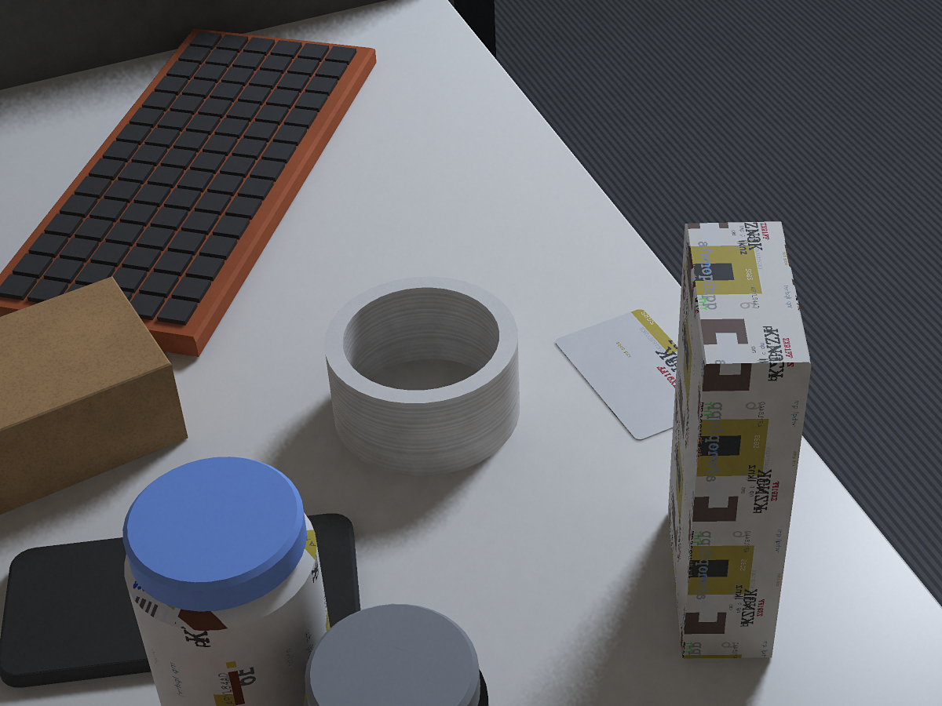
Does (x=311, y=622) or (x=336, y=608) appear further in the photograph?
(x=336, y=608)

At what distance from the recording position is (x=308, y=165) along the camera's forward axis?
946 millimetres

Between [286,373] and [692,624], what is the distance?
0.269m

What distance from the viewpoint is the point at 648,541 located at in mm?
722

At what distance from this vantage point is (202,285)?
33.46 inches

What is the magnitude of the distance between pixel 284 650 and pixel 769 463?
0.631 feet

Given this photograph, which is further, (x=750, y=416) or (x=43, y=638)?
(x=43, y=638)

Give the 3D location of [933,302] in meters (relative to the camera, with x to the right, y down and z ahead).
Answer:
(0.612, -0.067, 2.087)

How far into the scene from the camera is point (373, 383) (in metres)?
0.739

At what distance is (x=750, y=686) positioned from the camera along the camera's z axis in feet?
2.163

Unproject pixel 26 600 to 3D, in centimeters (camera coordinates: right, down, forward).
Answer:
(-19.7, 11.0, 70.0)

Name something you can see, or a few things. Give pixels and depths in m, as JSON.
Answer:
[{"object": "keyboard", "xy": [193, 181], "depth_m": 0.923}, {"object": "box", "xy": [735, 436], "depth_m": 0.583}]

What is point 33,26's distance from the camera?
1023mm

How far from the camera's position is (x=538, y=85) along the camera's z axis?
2528mm

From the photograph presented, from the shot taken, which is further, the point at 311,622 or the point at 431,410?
the point at 431,410

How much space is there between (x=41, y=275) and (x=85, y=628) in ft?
0.826

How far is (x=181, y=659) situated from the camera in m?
0.560

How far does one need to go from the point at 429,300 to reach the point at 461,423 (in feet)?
0.271
